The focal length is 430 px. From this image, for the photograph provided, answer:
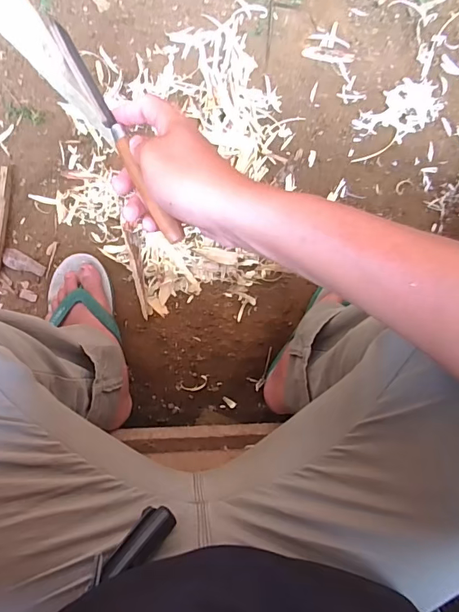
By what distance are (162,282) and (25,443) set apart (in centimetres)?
36.8

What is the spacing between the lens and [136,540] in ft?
1.14

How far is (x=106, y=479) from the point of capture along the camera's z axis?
0.37 metres

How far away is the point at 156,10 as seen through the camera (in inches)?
25.00

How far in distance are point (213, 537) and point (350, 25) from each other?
0.73m

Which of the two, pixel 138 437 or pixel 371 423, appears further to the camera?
pixel 138 437

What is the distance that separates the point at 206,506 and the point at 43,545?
0.14m

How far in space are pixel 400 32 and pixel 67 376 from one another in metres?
0.71

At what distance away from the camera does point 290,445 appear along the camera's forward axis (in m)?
0.42

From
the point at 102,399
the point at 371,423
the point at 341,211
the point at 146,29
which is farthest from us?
the point at 146,29

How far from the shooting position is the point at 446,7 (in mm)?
683

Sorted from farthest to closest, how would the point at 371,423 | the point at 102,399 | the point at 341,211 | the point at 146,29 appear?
the point at 146,29 > the point at 102,399 > the point at 371,423 > the point at 341,211

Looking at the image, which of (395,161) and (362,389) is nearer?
(362,389)

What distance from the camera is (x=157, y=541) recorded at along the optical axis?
0.36m

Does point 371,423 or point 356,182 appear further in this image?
point 356,182

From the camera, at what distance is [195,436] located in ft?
2.17

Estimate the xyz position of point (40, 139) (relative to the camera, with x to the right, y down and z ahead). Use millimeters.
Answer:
(-290, -255, 660)

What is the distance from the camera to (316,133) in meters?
0.63

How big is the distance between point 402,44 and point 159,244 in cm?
49.4

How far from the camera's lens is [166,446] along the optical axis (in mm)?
655

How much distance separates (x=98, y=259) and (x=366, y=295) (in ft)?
1.63

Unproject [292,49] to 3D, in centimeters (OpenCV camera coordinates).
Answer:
(9.3, -38.0, 63.7)

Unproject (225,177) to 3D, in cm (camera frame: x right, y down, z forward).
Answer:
(-0.2, -8.1, 27.1)
